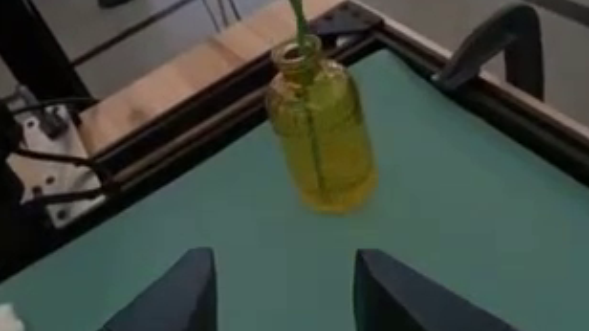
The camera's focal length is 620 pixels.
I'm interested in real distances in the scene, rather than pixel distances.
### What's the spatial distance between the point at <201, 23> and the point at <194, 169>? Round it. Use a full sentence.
The straight-line distance between the point at <201, 23> and the point at <194, 169> is 205 centimetres.

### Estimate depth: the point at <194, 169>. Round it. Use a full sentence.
The point at <194, 169> lies at roughly 53 centimetres from the camera.

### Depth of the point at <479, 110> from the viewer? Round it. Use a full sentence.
Looking through the camera, the point at <479, 110> is about 49 centimetres away.

